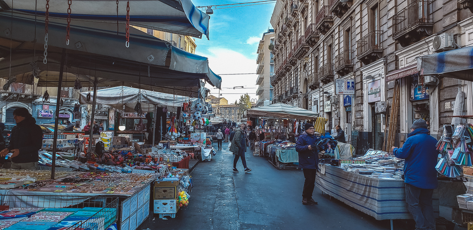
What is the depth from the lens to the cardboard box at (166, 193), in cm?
493.8
